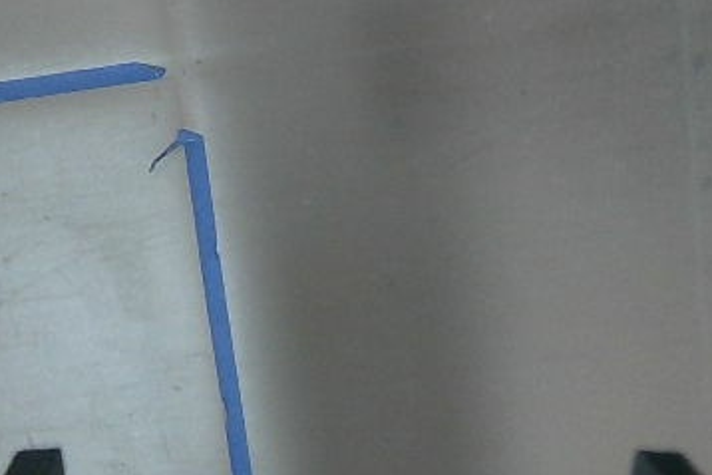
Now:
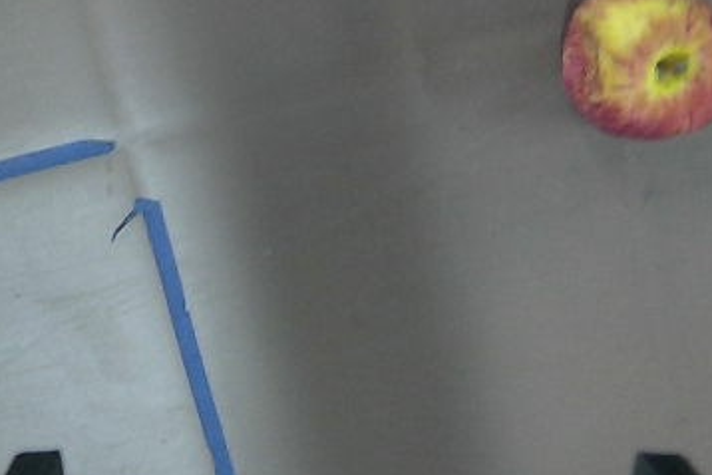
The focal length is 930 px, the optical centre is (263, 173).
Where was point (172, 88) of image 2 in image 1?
[229, 18]
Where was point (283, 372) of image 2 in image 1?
[310, 329]
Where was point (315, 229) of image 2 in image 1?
[359, 181]
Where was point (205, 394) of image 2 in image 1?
[227, 343]
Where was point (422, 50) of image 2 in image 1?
[490, 6]
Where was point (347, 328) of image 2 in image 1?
[381, 290]
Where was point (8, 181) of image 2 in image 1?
[52, 96]
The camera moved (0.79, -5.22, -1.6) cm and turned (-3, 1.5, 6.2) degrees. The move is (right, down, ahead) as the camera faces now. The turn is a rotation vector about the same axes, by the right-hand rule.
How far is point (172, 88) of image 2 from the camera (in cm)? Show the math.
In image 1: (229, 18)
Lens distortion: small
With the camera's turn undone = (229, 18) rotated by (3, -1.5, -6.2) degrees = (185, -27)
Shift in y = -27 − 88 = -115 px
Pixels from centre = -27 − 173 = -200 px
Depth = (focal length × move down − pixels from centre × move ahead) / shift = (930 × (-5.22) − (-200) × (-1.6)) / (-115) = (-4854.6 − 320) / (-115) = -5174.6 / (-115) = 45.0 cm
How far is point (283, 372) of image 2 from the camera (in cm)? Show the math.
In image 1: (310, 329)
Lens distortion: small
With the camera's turn undone = (310, 329) rotated by (3, -1.5, -6.2) degrees = (299, 275)
Shift in y = 275 − 372 = -97 px
Pixels from centre = 275 − 173 = 102 px
Depth = (focal length × move down − pixels from centre × move ahead) / shift = (930 × (-5.22) − 102 × (-1.6)) / (-97) = (-4854.6 − (-163.2)) / (-97) = -4691.4 / (-97) = 48.4 cm
